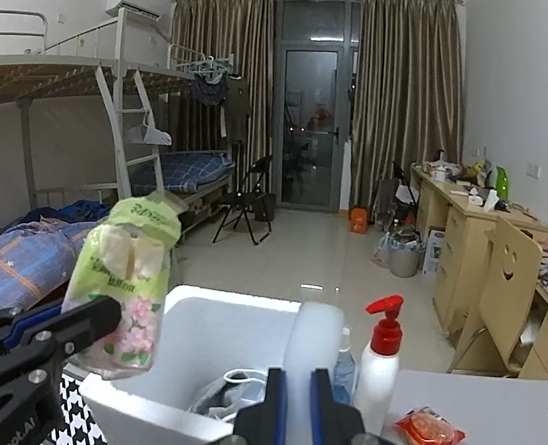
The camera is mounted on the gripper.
The nearer to the camera, of the spot at pixel (46, 144) and the spot at pixel (98, 362), is the spot at pixel (98, 362).
The range from the camera to the spot at pixel (326, 254) is 2.8 m.
The camera is separated from the spot at pixel (236, 253) by 2.8 m.
Between the spot at pixel (332, 437) and the spot at pixel (303, 229), the greater distance from the camera belongs to the spot at pixel (303, 229).
From the viewpoint of this photo, the spot at pixel (285, 133) is 3.9 m away.
